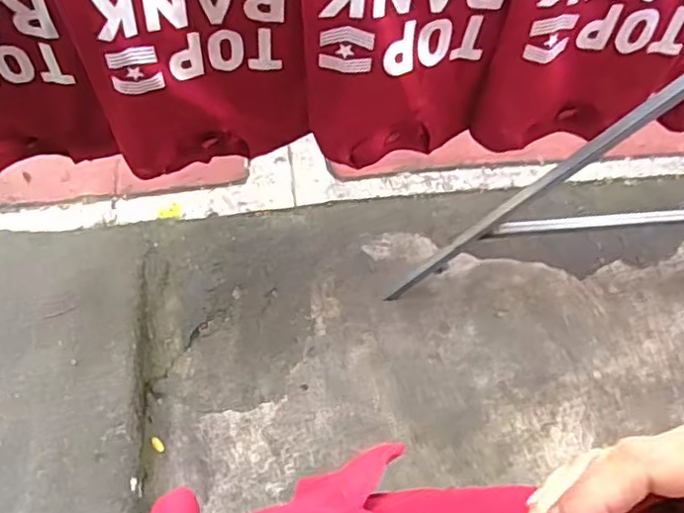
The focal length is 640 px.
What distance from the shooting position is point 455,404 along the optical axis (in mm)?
1218

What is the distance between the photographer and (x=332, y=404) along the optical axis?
1.202m

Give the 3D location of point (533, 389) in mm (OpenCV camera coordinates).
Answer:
(353, 247, 1233)

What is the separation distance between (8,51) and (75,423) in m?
0.644

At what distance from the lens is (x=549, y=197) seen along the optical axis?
138.8 centimetres

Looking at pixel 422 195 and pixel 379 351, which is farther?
pixel 422 195

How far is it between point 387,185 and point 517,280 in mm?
329

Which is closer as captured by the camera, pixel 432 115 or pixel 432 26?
pixel 432 26

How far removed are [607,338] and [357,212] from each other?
541mm

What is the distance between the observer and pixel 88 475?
1051mm

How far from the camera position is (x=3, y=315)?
1.177 meters

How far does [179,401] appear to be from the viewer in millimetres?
1185

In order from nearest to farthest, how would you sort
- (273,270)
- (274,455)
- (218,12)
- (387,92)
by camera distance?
1. (218,12)
2. (387,92)
3. (274,455)
4. (273,270)

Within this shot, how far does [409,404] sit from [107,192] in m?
0.790

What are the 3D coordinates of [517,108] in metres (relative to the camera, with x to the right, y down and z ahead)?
(0.246, -0.210, 0.920)

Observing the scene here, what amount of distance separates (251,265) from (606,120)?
69.5 cm

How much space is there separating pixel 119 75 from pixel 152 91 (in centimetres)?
4.9

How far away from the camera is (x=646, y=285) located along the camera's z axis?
1.316 m

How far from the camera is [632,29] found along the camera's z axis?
2.767ft

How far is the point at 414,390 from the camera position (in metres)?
1.222

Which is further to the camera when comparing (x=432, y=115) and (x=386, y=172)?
(x=386, y=172)

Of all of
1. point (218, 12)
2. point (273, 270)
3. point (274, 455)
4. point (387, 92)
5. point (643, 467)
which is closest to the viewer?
point (643, 467)

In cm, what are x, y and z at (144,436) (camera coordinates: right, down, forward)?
(-35.9, 32.4, 114.2)
